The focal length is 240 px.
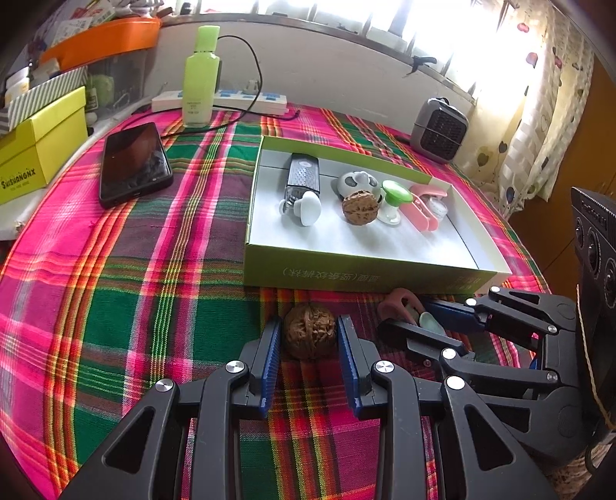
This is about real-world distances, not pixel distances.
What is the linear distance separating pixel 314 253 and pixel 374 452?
0.11 meters

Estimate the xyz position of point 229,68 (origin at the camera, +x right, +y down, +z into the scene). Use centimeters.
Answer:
(-18.8, -46.3, 40.6)

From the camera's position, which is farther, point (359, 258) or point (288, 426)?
point (359, 258)

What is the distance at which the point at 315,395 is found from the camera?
108mm

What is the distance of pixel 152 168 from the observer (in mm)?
176

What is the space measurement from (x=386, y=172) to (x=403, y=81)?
0.50 metres

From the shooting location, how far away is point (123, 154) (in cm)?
17.9

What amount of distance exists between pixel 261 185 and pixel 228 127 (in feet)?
0.53

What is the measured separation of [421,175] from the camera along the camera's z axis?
0.24m

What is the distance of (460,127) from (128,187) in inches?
22.00

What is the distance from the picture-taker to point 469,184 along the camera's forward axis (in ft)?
1.39

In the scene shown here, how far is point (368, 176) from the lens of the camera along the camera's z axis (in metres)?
0.22

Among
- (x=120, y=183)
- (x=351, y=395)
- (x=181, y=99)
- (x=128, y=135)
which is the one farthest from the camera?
(x=181, y=99)

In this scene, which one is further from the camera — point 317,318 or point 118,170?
point 118,170

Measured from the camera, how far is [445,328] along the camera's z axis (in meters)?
0.13

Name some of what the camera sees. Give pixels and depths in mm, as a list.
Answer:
- white floor (358, 240): 187 mm
- wrinkled brown walnut (310, 330): 107 mm
- pink-and-green plaid tablecloth (127, 308): 108 mm

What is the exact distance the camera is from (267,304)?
13.5 cm

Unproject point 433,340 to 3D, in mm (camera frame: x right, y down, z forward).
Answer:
(67, 42, 109)
